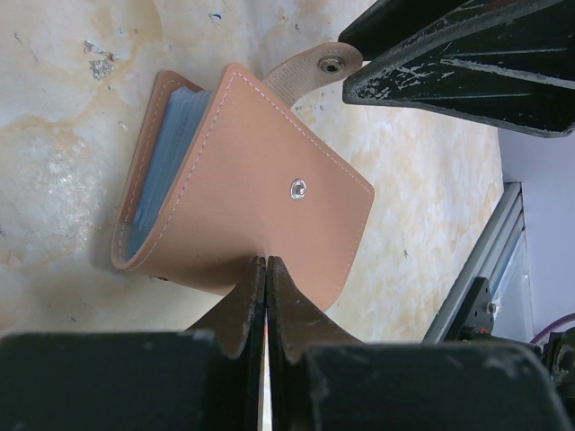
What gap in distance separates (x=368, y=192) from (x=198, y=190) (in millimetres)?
96

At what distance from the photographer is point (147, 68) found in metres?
0.137

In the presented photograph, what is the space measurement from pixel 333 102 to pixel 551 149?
1.464ft

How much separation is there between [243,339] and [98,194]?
0.080 meters

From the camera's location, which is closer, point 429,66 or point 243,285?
point 243,285

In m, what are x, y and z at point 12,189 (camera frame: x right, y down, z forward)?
(-0.079, -0.008, 0.106)

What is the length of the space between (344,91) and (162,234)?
0.084 metres

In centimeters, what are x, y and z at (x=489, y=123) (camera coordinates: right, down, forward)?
(7.6, -3.5, 15.0)

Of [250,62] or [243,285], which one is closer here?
[243,285]

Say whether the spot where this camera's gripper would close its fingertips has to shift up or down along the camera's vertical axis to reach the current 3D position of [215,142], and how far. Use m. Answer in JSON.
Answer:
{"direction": "up", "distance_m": 0.043}

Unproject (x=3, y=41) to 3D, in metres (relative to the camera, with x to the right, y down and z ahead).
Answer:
(-0.080, -0.049, 0.103)

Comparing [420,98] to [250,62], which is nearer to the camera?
[420,98]

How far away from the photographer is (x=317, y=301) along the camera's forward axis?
0.175 m

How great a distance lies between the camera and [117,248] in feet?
0.421

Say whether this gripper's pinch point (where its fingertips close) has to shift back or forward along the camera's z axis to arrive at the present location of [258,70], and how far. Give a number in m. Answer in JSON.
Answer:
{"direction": "forward", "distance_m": 0.029}

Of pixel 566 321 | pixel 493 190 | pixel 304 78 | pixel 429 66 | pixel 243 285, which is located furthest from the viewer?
pixel 566 321

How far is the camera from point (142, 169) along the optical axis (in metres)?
0.134

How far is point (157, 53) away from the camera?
14.0 cm

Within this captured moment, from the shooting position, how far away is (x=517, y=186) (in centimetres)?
57.1

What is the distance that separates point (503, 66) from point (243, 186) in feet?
0.303

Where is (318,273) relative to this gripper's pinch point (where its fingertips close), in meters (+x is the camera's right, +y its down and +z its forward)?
(0.022, 0.006, 0.024)

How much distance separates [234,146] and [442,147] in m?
0.271

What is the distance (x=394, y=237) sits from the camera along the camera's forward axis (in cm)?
28.7

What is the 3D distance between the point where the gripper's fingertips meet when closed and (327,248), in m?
0.037

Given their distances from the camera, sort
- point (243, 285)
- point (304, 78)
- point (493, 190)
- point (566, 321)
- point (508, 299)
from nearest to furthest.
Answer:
1. point (243, 285)
2. point (304, 78)
3. point (493, 190)
4. point (508, 299)
5. point (566, 321)

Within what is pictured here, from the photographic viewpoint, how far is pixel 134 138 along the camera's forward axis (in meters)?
0.134

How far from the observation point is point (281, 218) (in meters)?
0.153
